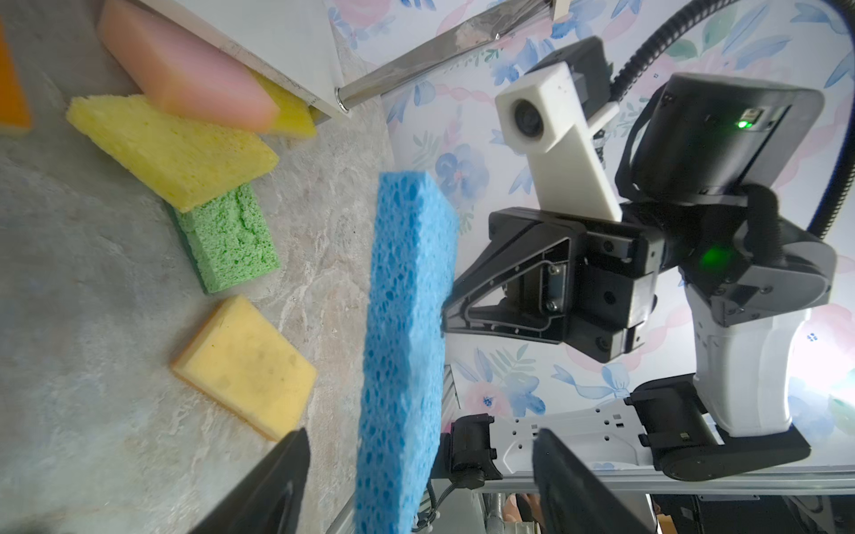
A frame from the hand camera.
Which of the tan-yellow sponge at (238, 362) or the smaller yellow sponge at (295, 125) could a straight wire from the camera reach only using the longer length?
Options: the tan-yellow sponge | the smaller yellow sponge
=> the smaller yellow sponge
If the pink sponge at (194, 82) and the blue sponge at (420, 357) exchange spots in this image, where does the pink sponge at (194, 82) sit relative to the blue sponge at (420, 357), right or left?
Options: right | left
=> right
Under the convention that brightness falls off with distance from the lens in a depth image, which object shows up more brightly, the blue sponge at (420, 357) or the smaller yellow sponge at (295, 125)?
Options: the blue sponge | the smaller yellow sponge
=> the blue sponge
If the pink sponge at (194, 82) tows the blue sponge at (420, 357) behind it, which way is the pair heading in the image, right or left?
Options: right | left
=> left
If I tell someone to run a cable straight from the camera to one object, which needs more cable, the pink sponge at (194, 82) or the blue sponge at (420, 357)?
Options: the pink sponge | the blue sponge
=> the pink sponge
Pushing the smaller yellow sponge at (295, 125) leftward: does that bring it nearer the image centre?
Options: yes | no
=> no
